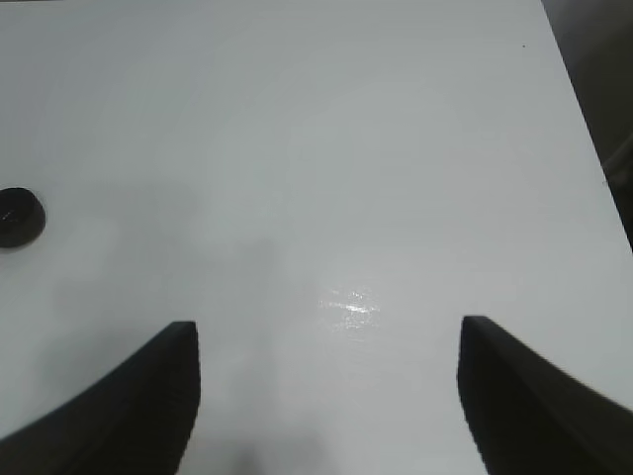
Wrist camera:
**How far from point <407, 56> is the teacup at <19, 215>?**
40.5 centimeters

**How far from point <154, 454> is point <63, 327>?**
30.5 centimeters

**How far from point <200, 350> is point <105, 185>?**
17.5 centimeters

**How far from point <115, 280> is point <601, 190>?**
42.1 centimeters

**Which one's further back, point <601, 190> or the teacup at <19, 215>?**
Point <601, 190>

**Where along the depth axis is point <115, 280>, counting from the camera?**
37.8 centimeters

